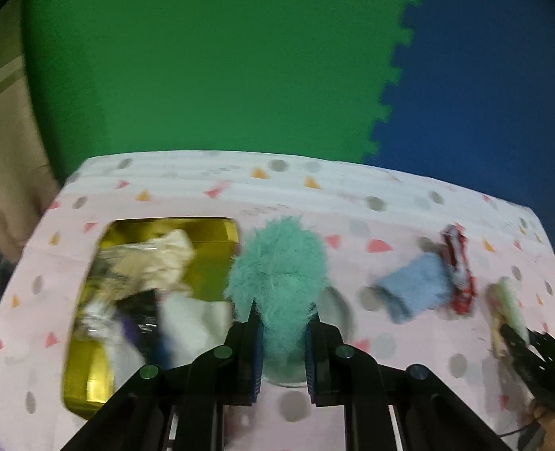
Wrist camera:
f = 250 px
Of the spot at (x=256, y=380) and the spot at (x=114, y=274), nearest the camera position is the spot at (x=256, y=380).
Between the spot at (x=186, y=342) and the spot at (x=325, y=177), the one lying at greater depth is the spot at (x=325, y=177).
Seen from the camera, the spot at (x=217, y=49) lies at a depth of 31 cm.
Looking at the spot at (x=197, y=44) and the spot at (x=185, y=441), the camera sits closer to the spot at (x=185, y=441).
